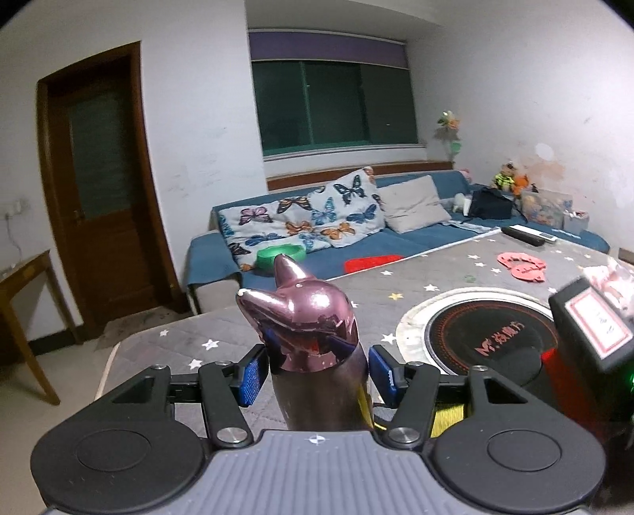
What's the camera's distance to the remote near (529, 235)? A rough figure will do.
approx. 67 cm
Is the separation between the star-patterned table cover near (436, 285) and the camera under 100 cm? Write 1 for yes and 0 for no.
1
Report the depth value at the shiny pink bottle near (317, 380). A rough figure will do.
approx. 11 cm
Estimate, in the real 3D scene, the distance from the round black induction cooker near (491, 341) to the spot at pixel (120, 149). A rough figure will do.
approx. 239 cm
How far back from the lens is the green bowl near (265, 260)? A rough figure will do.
approx. 148 cm
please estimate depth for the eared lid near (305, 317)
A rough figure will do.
approx. 11 cm
